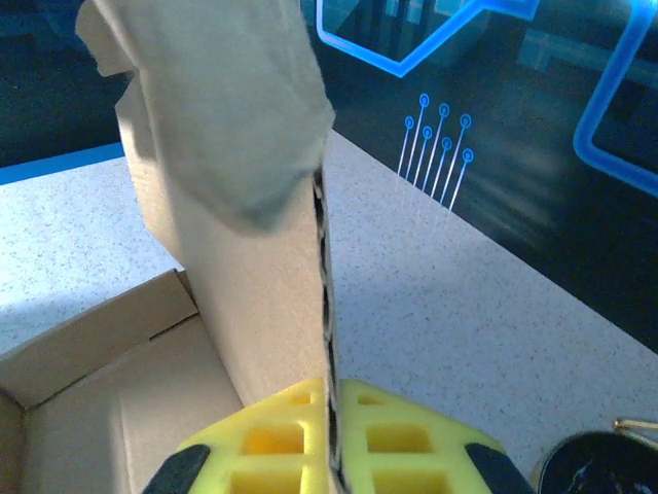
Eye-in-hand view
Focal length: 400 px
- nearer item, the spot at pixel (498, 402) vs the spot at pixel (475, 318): spot at pixel (498, 402)
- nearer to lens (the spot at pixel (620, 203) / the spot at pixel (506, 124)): spot at pixel (620, 203)
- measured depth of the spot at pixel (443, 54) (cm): 49.2
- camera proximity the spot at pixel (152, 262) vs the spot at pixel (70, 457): spot at pixel (70, 457)
